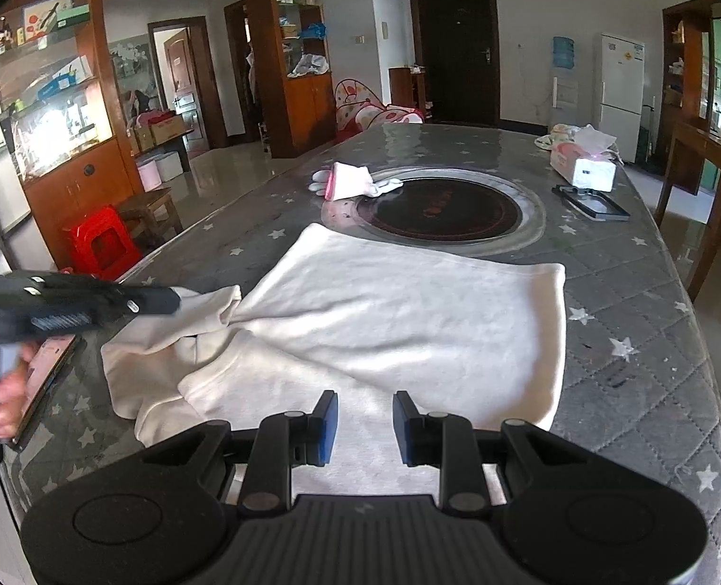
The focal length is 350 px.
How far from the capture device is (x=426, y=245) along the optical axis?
0.395m

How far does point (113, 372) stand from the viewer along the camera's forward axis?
0.256 m

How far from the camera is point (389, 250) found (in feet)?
1.224

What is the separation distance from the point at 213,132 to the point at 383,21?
2745mm

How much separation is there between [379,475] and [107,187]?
2264 mm

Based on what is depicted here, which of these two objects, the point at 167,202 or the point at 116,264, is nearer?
the point at 116,264

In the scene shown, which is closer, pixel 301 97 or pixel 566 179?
pixel 566 179

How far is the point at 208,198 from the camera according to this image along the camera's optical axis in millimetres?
2742

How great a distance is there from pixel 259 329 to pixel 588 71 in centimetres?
442.6

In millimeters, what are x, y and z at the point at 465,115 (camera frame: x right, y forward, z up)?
(1314, 3933, 2273)

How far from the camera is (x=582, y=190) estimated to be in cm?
49.4

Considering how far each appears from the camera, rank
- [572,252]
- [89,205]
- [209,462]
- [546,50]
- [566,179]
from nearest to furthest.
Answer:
[209,462] → [572,252] → [566,179] → [89,205] → [546,50]

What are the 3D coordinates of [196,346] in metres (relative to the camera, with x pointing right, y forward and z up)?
(-0.139, 0.273, -0.044)

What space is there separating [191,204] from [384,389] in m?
2.996

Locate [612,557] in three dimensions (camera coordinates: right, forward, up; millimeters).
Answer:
(39, 31, -40)

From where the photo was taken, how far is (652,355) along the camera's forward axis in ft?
0.730

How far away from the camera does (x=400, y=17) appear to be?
3.244 meters

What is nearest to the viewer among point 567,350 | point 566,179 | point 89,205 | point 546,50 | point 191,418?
point 191,418

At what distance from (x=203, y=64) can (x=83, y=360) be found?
5.050 metres

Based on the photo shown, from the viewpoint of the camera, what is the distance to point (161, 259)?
448 millimetres

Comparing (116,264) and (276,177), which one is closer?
(276,177)

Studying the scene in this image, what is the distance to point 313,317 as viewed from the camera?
296 millimetres

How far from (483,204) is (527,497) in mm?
481
